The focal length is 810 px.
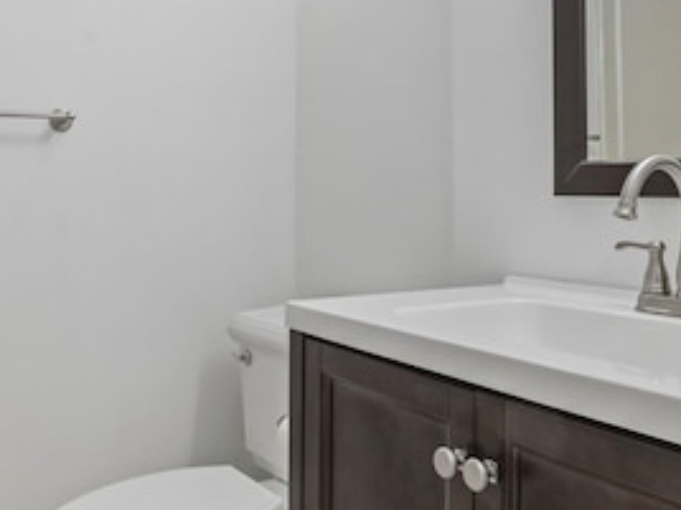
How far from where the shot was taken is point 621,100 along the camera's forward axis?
4.44 feet

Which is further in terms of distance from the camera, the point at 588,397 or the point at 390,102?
the point at 390,102

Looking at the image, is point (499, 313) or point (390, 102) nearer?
point (499, 313)

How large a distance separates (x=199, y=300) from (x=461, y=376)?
1.24 meters

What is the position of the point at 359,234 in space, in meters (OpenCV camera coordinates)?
(0.04, -0.05, 2.02)

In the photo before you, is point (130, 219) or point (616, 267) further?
point (130, 219)

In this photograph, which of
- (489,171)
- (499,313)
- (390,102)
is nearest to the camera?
(499,313)

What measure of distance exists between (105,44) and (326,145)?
611 millimetres

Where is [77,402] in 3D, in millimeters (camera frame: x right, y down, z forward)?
(-625, 345, 1920)

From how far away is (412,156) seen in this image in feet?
6.06

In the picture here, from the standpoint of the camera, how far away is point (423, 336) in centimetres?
99

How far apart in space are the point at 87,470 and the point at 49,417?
17cm

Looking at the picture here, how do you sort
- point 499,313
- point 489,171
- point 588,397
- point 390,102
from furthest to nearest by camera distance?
point 390,102, point 489,171, point 499,313, point 588,397

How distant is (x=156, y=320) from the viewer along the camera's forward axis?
6.63ft

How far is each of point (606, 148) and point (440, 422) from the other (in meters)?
0.63

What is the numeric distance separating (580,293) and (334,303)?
43cm

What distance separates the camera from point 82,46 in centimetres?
186

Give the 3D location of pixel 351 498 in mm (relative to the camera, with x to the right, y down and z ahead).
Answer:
(12, 327, 1136)

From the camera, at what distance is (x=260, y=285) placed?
7.18 feet

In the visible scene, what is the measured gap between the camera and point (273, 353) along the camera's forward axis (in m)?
1.81

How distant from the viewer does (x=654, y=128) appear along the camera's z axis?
132cm

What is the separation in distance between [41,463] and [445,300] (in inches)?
43.2

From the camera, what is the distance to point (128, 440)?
200cm
